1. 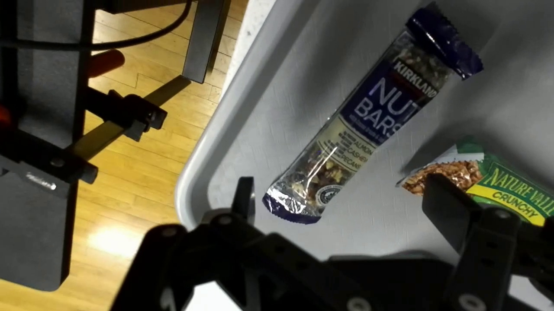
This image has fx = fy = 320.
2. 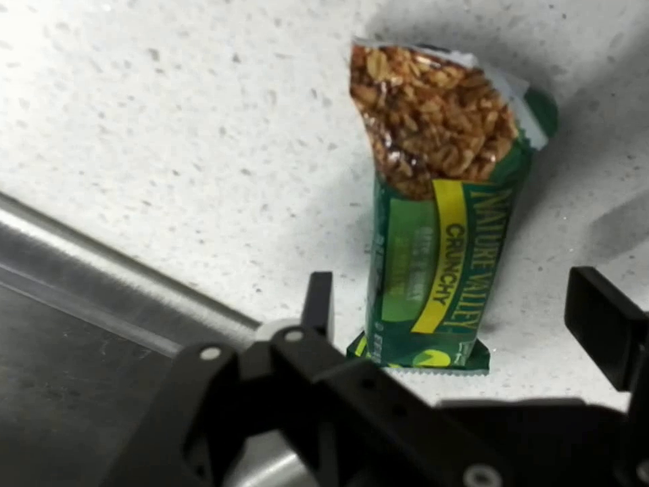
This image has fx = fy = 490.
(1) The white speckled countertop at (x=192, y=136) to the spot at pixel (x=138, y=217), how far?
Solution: Straight line: 4.0 cm.
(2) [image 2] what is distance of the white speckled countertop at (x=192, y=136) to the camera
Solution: I'd estimate 15.1 cm.
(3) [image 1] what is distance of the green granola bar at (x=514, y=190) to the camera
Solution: Roughly 19.6 cm.
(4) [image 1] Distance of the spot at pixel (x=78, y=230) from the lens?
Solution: 151.0 cm from the camera.
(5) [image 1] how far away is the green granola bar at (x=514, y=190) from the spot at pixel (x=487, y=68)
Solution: I'd say 7.7 cm.
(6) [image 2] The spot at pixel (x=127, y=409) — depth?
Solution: I'd say 50.3 cm.
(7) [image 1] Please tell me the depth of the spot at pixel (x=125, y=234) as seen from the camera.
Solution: 150.3 cm from the camera.
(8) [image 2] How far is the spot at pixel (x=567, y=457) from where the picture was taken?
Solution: The spot at pixel (x=567, y=457) sits about 7.9 cm away.
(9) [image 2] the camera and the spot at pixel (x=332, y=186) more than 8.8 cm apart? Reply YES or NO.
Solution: YES.
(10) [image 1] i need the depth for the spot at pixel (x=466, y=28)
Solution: I'd say 17.6 cm.
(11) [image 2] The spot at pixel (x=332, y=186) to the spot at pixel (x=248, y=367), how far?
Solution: roughly 6.8 cm
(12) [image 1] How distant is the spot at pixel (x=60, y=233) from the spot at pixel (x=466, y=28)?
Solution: The distance is about 36.1 cm.
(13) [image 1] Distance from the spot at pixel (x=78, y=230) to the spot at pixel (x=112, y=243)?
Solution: About 16.6 cm.
